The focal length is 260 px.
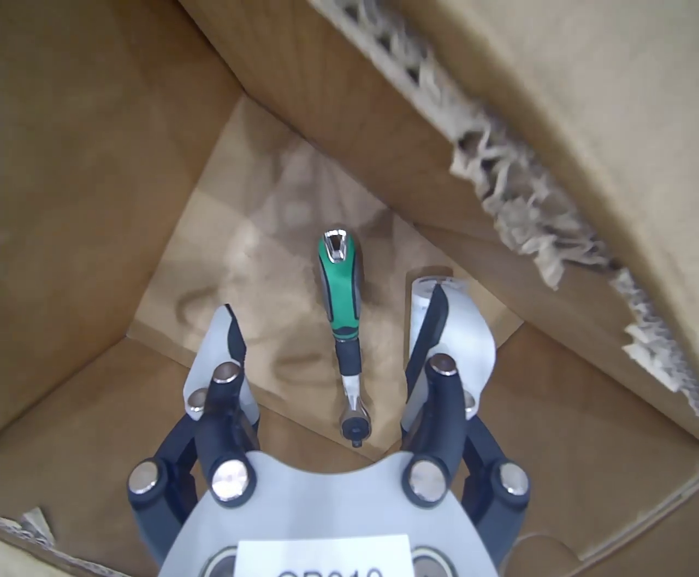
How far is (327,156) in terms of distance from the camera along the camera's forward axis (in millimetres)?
180

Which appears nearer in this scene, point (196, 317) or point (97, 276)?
point (97, 276)

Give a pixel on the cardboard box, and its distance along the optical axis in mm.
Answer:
[82,163], 87 mm

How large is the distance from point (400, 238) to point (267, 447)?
0.675 ft

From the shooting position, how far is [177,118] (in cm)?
12.1

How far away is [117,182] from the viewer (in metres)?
0.109

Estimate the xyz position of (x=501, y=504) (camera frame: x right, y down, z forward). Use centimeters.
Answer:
(4.1, 5.5, 6.5)

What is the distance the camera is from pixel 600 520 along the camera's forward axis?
5.05 inches

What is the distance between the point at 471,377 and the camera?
79 millimetres

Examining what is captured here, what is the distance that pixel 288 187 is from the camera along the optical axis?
0.190m

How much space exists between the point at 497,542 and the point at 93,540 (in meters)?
0.182

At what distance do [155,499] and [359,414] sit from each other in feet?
0.622

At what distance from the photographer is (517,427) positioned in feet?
0.651

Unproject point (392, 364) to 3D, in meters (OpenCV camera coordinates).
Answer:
(0.046, 0.072, 0.248)

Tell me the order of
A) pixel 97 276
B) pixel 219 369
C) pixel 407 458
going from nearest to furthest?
pixel 407 458 → pixel 219 369 → pixel 97 276

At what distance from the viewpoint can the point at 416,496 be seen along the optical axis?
54 mm

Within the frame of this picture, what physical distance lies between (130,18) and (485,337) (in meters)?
0.147

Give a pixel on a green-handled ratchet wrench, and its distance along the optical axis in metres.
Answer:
(342,327), 0.202 metres

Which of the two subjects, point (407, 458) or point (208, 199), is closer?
point (407, 458)
